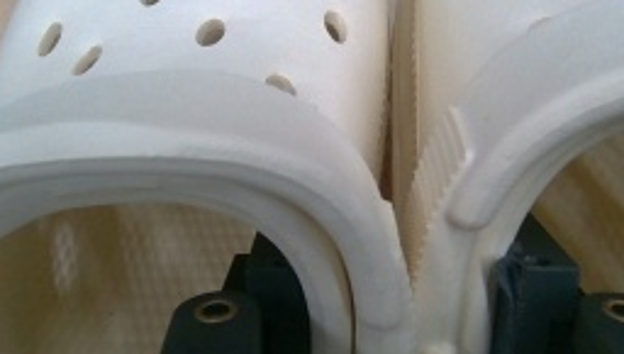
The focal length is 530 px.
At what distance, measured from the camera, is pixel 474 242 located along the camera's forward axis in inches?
3.05

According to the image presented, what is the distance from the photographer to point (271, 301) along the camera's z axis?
79 mm

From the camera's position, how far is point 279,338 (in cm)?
8.0

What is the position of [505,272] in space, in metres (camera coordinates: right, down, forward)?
(0.029, 0.014, 0.077)

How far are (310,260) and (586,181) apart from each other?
125 mm

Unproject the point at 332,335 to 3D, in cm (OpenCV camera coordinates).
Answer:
(0.3, 2.4, 7.8)

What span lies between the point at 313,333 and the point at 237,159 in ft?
0.101

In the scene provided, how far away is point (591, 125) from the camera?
6.9 cm

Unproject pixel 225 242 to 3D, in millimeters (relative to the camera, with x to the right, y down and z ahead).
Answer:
(-28, 21, 172)

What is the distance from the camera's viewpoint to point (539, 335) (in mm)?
74

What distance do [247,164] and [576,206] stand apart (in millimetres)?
136

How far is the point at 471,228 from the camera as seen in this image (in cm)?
7.6

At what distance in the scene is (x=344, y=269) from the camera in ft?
0.253

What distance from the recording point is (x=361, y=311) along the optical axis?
0.249 feet

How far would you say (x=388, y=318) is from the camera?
0.248ft

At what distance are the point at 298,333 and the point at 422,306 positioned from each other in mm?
19
